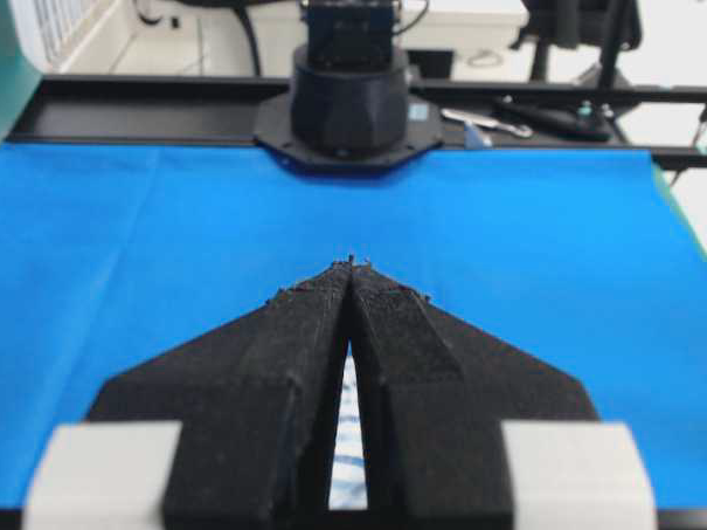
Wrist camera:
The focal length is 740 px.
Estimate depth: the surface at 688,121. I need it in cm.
around 93.7 cm
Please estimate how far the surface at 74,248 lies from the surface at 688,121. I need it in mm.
around 746 mm
